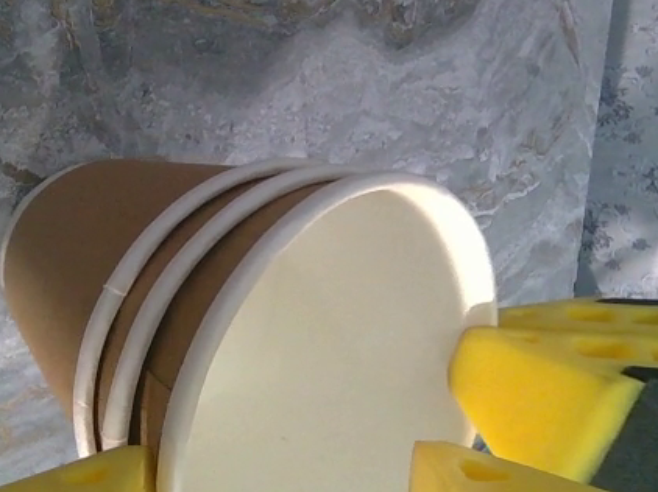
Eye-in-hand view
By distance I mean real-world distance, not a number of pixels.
(1) how far apart pixel (440, 321) and pixel (33, 168)
Solution: I get 0.123m.
(2) What's farther from the viewpoint: pixel (624, 284) or pixel (407, 424)?
Solution: It's pixel (624, 284).
(3) Find the depth of pixel (418, 178).
Solution: I'd say 0.111m.
